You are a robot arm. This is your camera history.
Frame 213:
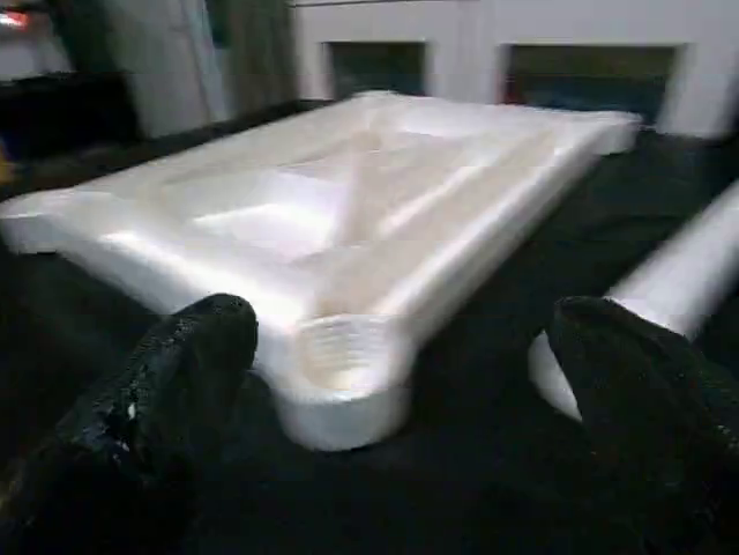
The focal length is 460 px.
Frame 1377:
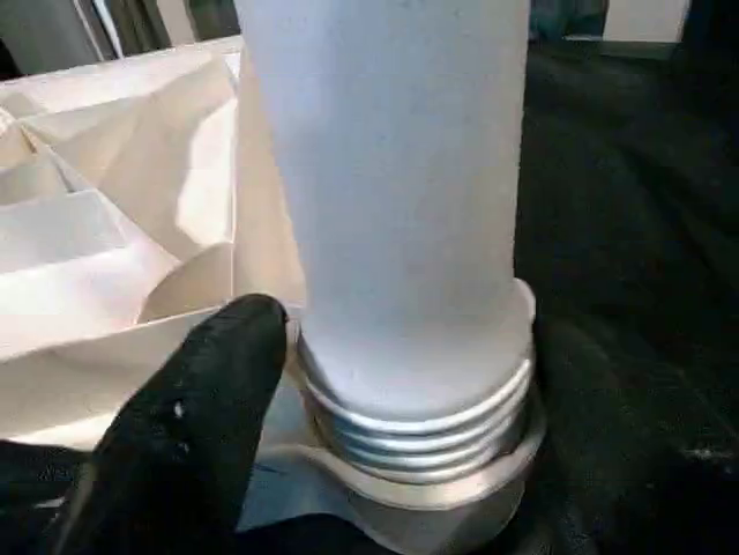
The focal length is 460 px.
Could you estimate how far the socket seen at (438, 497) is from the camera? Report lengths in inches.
3.0
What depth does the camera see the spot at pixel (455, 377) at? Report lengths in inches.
2.7
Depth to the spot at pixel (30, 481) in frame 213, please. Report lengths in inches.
2.1
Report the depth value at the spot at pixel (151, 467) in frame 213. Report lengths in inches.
2.5
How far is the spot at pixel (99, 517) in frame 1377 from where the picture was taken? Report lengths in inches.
1.8
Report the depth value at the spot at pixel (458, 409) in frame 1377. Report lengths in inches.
2.8
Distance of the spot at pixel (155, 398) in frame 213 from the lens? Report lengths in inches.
2.6
